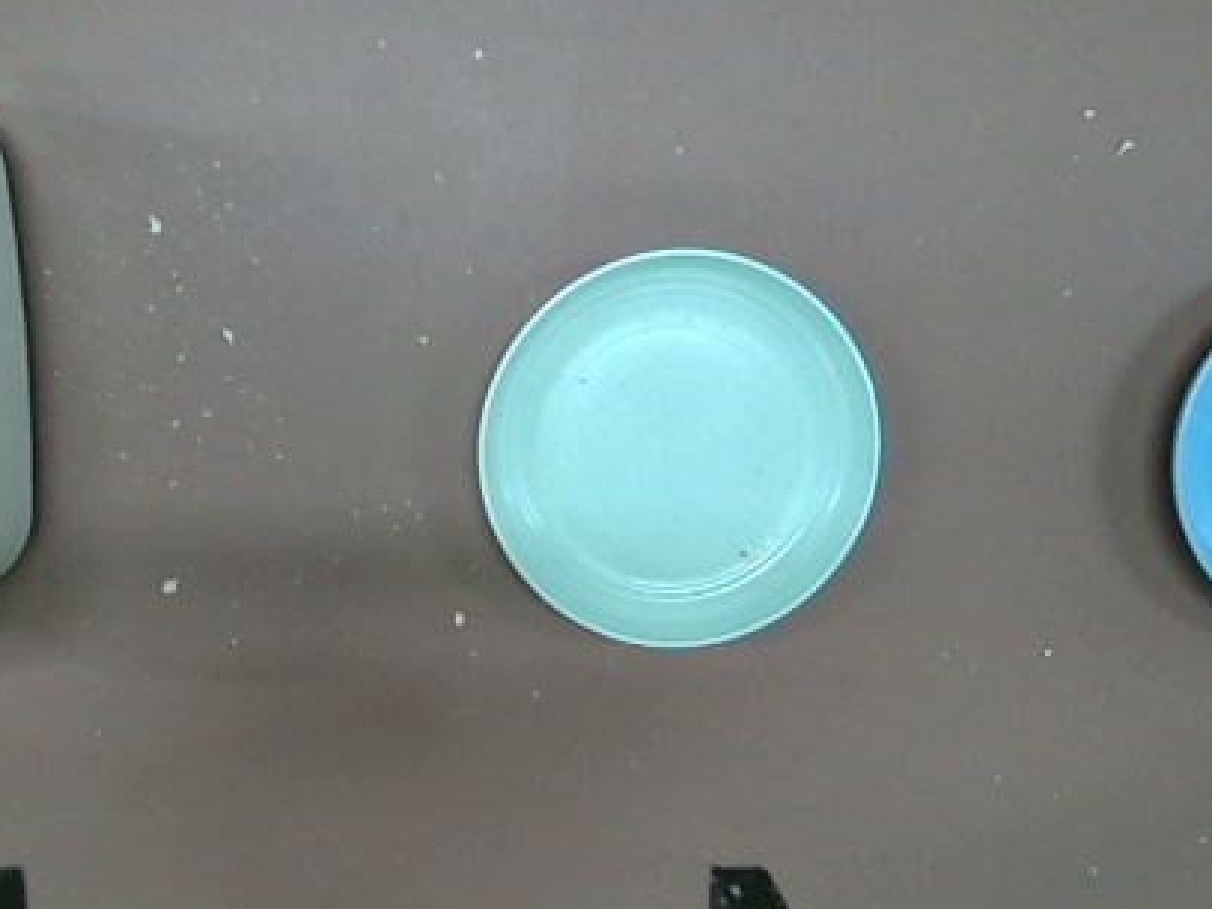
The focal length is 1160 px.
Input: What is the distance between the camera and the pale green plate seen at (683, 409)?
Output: 58.3 cm
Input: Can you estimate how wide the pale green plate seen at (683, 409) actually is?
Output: 19.8 cm
